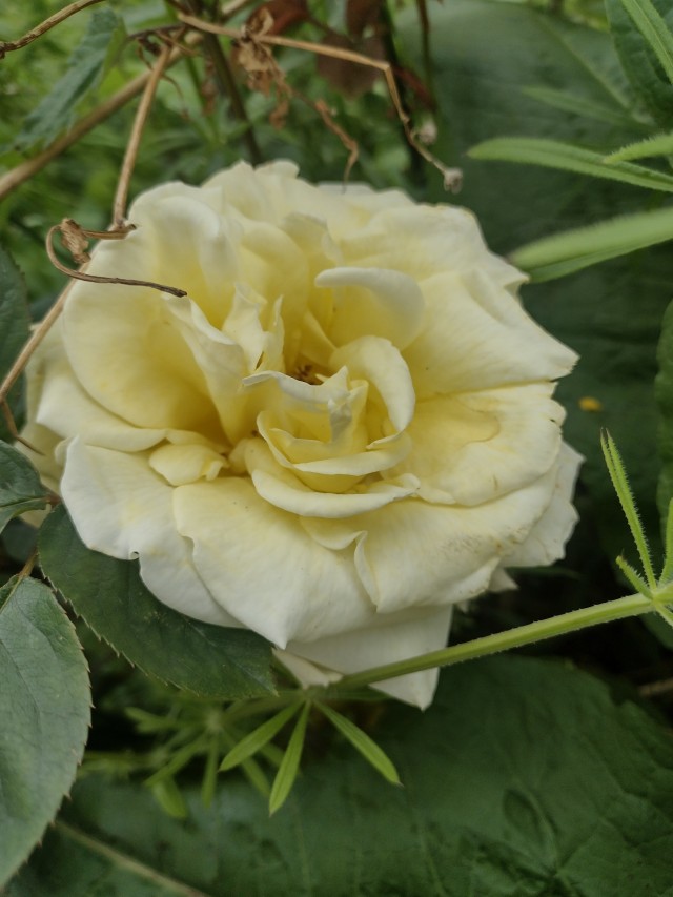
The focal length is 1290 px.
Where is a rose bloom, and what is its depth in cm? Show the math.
Position in the image: (306, 414)
Opposite edges: (70, 301), (563, 541)
Size in the image = √((563 - 70)² + (541 - 301)²) = 548 px
Actual size ≈ 8.9 cm
Depth = focal length · actual size / size in the image = 1290 · 8.9 / 548 = 21.0 cm
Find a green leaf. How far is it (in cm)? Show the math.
Position in the image: (151, 620)
Opposite edges: (38, 543), (263, 694)
Size in the image = √((263 - 38)² + (694 - 543)²) = 271 px
Actual size ≈ 4.2 cm
Depth = focal length · actual size / size in the image = 1290 · 4.2 / 271 = 20.0 cm
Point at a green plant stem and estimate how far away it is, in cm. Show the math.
Position in the image: (501, 641)
Opposite edges: (327, 692), (649, 600)
Size in the image = √((649 - 327)² + (692 - 600)²) = 335 px
Actual size ≈ 5.0 cm
Depth = focal length · actual size / size in the image = 1290 · 5.0 / 335 = 19.3 cm
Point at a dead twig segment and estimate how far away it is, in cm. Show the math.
Position in the image: (342, 55)
Opposite edges: (180, 13), (462, 172)
Size in the image = √((462 - 180)² + (172 - 13)²) = 324 px
Actual size ≈ 5.9 cm
Depth = focal length · actual size / size in the image = 1290 · 5.9 / 324 = 23.5 cm
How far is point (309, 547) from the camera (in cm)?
19.9
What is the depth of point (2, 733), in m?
0.194
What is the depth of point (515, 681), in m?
0.250
